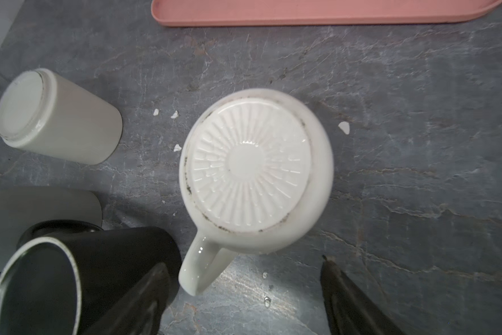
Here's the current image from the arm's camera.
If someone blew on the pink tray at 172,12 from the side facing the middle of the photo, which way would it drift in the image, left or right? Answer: left
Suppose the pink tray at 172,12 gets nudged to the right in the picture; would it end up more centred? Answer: yes
